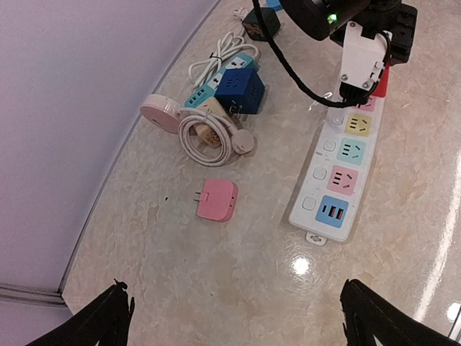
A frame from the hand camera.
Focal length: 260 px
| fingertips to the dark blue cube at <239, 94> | 34.5 cm. |
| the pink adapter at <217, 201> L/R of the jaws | Left. |
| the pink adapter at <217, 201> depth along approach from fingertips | 26.5 cm. |
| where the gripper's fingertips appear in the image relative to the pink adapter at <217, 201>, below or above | Below. |
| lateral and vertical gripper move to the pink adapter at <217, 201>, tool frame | Left: 2.1 cm, then down: 12.1 cm. |
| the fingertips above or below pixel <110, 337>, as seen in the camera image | Above. |
